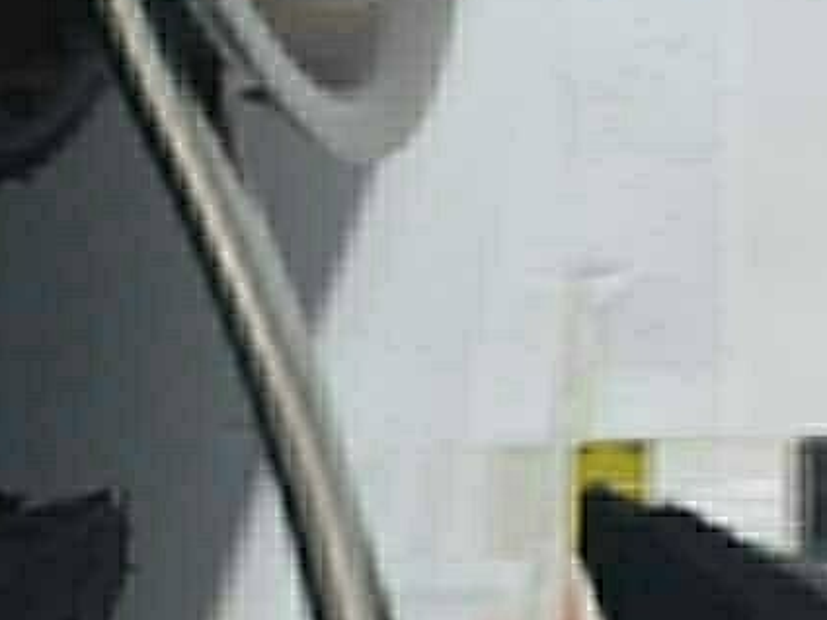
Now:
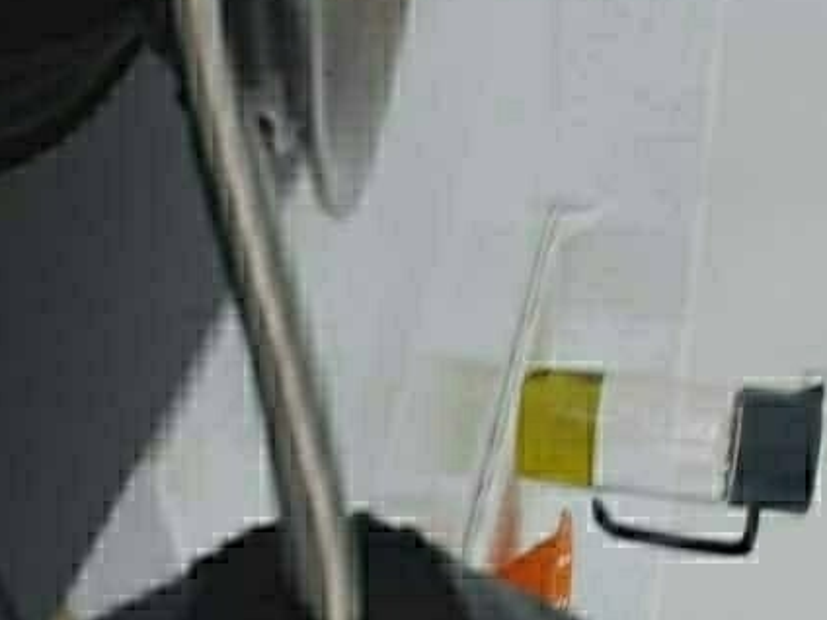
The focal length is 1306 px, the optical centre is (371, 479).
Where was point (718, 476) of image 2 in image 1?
[790, 532]
